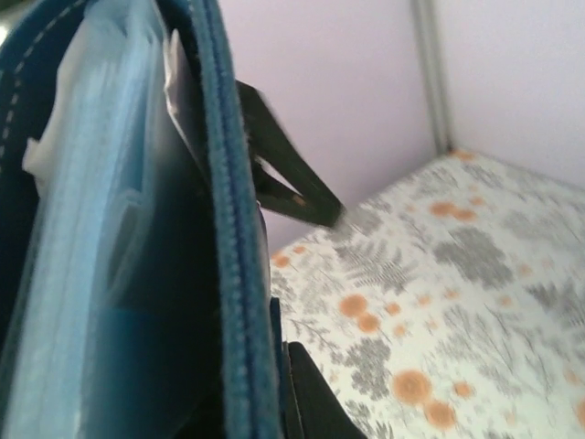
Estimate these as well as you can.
**Estimate the distance between the camera and the surface at (393, 338). Answer in centimetres. Round it. Return JSON.**
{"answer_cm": 51}

**What depth would a depth sensor at the camera report for the surface at (395, 272) (centimetres)? Round it. Return JSON.**
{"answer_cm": 60}

**How far from the camera would you say the surface at (311, 264) is (centimetres)? Round it. Return JSON.**
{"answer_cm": 67}

**I want to know how far the surface at (518, 188) is from the camera. Answer in centimetres. Round it. Return JSON.**
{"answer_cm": 65}

**Measure the straight-line distance from the surface at (410, 247) to the surface at (311, 264). Answer in centimetres. Round it. Return JSON.**
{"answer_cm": 16}

**If I drew a straight line from the surface at (395, 272) to the surface at (305, 58), how long would it be (centimetres)? Round it. Return JSON.**
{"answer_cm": 37}

